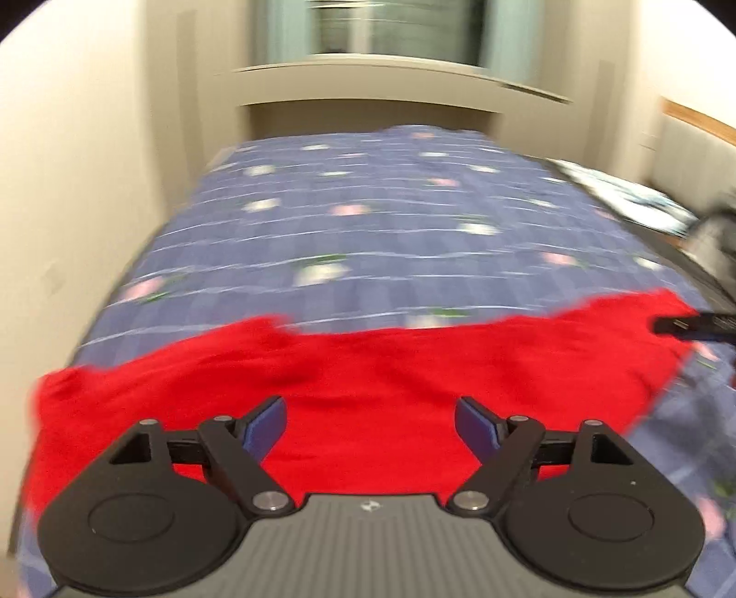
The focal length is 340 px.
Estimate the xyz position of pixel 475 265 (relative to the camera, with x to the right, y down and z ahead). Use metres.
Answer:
(0.142, -0.073, 0.446)

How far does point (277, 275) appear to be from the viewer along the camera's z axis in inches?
15.73

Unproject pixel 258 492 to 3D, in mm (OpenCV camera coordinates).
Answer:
(-23, 36, 62)

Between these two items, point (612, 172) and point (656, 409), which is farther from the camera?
point (612, 172)

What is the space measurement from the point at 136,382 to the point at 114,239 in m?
1.420

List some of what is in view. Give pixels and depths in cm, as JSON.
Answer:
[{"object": "red pants", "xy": [368, 377], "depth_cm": 26.7}, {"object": "bed", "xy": [368, 221], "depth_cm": 52.6}]

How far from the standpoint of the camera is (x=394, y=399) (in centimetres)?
25.7

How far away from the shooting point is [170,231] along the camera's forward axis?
1.603 ft

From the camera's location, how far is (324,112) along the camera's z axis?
5.255 ft

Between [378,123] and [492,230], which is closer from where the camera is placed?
[492,230]

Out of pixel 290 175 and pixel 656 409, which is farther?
pixel 290 175

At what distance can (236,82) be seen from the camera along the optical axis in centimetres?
126.5

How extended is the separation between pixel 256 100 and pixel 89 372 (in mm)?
1624

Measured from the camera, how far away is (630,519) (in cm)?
4.3

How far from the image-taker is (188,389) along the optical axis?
9.42 inches

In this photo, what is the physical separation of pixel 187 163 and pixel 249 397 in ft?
5.758

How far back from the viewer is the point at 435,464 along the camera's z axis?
222mm

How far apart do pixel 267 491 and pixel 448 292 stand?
1.142 ft
